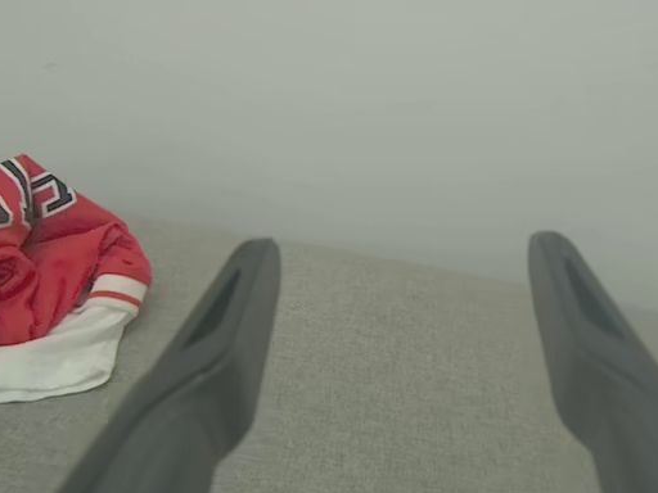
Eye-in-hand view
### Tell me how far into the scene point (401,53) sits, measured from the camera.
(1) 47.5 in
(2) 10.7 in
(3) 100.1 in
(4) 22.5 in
(4)

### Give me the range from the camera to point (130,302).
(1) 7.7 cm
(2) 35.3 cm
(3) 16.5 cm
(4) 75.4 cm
(2)

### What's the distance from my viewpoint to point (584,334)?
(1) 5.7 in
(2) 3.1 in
(2)

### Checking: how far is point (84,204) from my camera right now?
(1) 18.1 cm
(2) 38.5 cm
(2)

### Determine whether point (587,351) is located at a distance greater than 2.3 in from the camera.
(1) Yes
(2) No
(1)

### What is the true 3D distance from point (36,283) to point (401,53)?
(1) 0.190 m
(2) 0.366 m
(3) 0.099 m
(2)

